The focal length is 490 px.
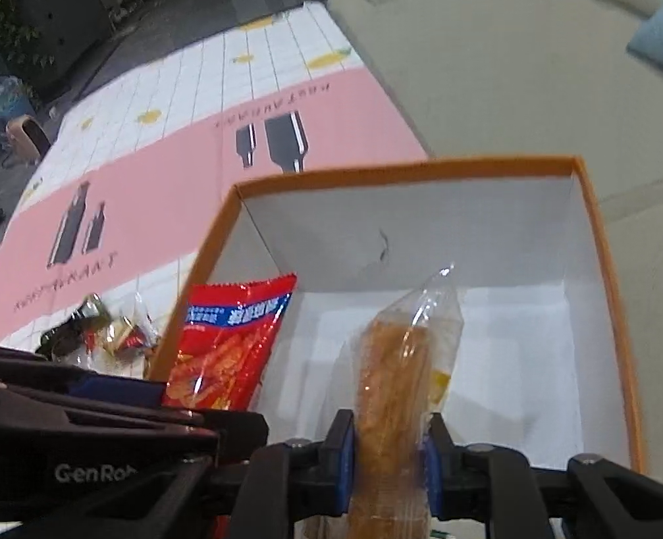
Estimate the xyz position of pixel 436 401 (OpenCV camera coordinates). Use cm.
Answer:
(2.7, 3.5, 12.4)

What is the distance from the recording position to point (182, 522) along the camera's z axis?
0.229ft

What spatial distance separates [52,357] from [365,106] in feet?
1.403

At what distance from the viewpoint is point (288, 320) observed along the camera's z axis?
1.196 feet

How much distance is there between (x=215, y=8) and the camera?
2.919 metres

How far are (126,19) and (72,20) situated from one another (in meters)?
1.006

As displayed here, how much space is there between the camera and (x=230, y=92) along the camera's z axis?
2.307 ft

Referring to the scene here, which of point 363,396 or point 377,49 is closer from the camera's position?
point 363,396

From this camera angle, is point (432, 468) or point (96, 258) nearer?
point (432, 468)

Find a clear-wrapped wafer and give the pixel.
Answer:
(399, 384)

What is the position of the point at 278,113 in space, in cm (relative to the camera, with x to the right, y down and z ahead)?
(-7.0, -19.8, 60.5)

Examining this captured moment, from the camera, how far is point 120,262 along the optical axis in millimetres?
488

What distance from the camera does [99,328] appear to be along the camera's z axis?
1.287ft

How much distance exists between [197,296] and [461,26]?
2.081 feet

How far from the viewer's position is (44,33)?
8.095 feet

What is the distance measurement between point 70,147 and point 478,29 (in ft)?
2.327

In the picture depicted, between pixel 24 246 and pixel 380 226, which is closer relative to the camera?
pixel 380 226

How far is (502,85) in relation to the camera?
1.688 feet
